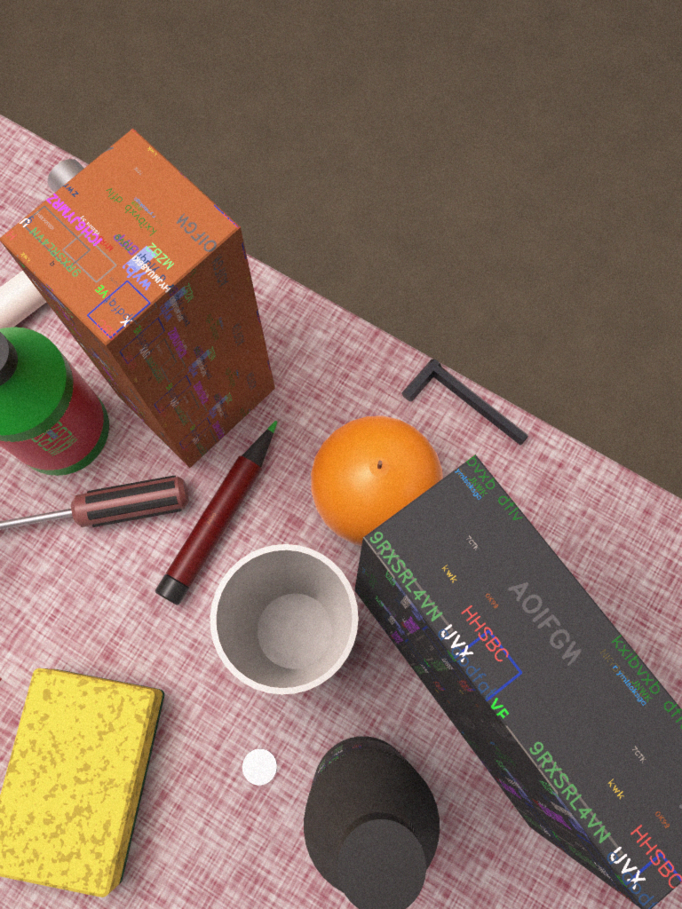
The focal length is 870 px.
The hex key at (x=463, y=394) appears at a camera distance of 57.2 centimetres.
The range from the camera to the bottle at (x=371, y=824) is 29.7 centimetres.
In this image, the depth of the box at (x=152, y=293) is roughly 36.7 centimetres.
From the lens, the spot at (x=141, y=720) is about 49.4 centimetres away.
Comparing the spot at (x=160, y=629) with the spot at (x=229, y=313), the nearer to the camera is the spot at (x=229, y=313).
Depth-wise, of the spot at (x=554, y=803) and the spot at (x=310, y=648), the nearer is the spot at (x=554, y=803).
